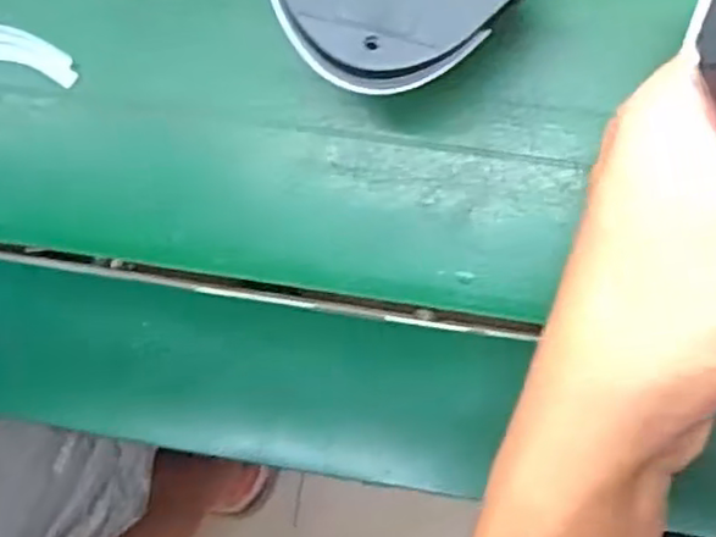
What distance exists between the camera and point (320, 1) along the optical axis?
233 millimetres

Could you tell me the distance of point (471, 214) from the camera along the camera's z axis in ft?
0.876

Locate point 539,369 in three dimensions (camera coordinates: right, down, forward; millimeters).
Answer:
(47, 25, 208)

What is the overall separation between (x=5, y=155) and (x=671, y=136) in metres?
0.232

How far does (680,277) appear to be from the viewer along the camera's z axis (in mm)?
180

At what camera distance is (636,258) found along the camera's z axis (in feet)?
0.616

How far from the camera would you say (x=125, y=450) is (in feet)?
2.057

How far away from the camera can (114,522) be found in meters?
0.620

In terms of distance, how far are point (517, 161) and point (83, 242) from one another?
151 mm

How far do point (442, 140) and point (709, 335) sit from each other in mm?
123

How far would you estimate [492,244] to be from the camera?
265 mm

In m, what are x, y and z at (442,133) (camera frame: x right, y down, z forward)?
(0.029, -0.045, 0.271)

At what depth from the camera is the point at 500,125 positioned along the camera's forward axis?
0.266 meters

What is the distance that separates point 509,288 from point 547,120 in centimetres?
5.7

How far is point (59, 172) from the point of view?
0.307 metres

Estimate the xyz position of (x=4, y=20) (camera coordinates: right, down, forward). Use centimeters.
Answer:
(-12.1, -8.9, 31.1)

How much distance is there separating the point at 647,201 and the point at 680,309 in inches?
1.10
